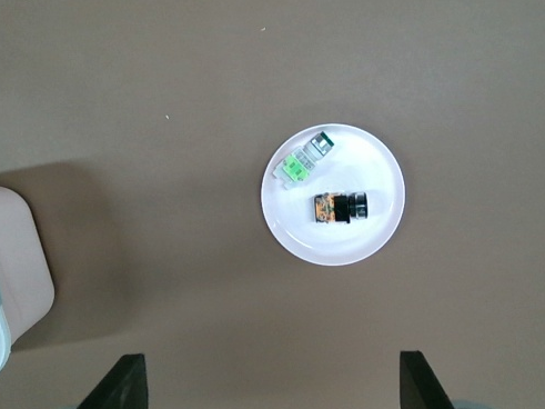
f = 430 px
Tell me the distance from the viewpoint to the point at (364, 401). In m, please.
about 0.610 m
How far into the scene is the point at (427, 405), counting from the camera? In m, please.
about 0.112 m
Range to the point at (36, 196)? In m, please.
about 0.613 m
For the point at (270, 332) and the point at (415, 1), whose distance to the camera is larger?
the point at (270, 332)
Estimate depth: the point at (103, 145). In m, please.
about 0.590 m
In three-dimensional space, how far apart are the point at (364, 401) and the point at (36, 196)? In m, please.
about 0.546 m
Depth estimate for the point at (414, 176), please. In m, please.
about 0.547 m
